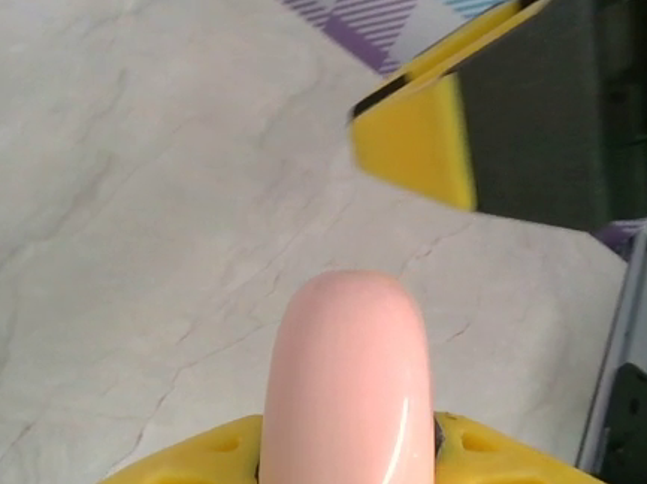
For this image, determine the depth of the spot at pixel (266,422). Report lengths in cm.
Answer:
approx. 6.8 centimetres
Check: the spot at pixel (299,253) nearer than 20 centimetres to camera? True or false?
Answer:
false
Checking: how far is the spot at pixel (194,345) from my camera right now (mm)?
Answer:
approx. 358 millimetres
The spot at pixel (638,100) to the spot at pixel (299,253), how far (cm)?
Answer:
approx. 31.3 centimetres
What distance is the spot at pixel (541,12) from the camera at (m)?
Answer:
approx. 0.129 metres
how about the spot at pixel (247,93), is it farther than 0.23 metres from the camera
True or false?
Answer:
true
